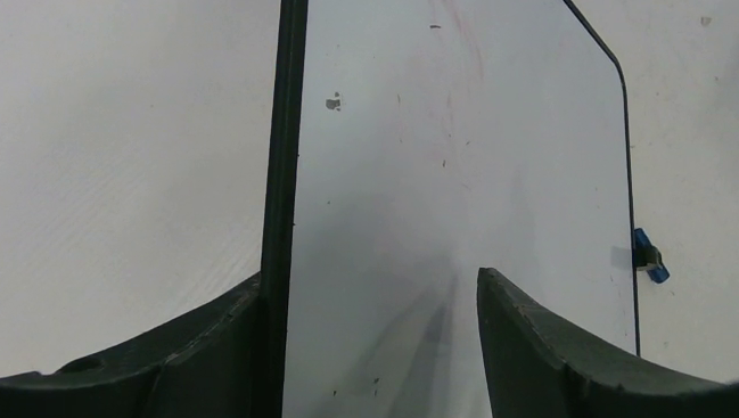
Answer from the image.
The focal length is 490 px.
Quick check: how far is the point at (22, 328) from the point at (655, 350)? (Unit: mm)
Around 408 millimetres.
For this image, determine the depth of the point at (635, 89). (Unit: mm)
Around 380 millimetres.
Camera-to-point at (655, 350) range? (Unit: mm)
Around 343 millimetres.
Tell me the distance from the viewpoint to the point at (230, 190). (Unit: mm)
Around 315 millimetres.
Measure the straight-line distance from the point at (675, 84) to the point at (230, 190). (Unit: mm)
Around 356 millimetres.
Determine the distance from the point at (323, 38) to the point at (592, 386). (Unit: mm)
Around 114 millimetres.
